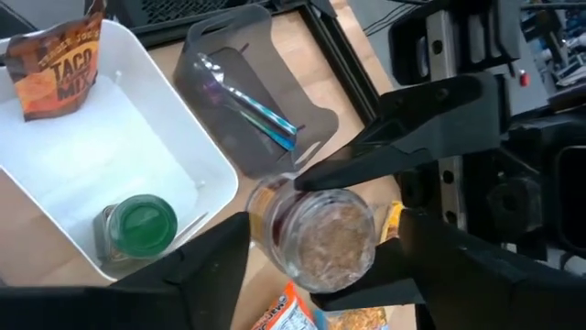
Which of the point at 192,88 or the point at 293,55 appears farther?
the point at 293,55

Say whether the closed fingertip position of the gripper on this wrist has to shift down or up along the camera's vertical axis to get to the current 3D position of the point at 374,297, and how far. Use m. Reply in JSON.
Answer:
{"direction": "down", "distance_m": 0.030}

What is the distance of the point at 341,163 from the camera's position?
10.6cm

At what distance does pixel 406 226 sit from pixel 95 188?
0.965 feet

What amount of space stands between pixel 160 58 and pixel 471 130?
1.180 ft

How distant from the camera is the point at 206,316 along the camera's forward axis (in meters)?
0.069

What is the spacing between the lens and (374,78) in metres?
0.647

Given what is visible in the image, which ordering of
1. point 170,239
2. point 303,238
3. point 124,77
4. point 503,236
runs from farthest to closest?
point 124,77 > point 170,239 > point 503,236 > point 303,238

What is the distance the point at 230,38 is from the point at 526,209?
1.308 ft

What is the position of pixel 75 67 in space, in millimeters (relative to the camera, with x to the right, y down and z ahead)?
(-174, -79, 232)

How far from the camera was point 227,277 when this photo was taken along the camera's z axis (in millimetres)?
82

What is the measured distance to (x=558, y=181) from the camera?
0.118 metres

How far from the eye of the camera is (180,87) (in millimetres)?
360

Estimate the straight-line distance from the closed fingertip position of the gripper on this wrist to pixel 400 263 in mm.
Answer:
46

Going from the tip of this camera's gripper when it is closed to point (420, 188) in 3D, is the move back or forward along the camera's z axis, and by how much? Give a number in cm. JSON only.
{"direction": "forward", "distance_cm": 4.7}

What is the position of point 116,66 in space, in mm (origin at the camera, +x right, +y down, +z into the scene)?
(-180, -102, 296)

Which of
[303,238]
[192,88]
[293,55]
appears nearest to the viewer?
[303,238]

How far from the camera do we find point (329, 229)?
99 mm

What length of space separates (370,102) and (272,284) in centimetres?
39.7

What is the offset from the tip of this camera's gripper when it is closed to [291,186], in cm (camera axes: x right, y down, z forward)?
(-1.2, -1.2, 0.5)

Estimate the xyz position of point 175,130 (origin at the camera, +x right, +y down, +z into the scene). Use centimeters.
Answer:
(-12.4, -3.9, 30.6)

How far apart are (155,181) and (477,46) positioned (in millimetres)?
307

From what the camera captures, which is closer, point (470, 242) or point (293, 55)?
point (470, 242)

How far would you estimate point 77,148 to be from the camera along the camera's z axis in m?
0.282

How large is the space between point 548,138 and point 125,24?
0.764 m

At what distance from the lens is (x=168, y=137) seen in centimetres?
32.0
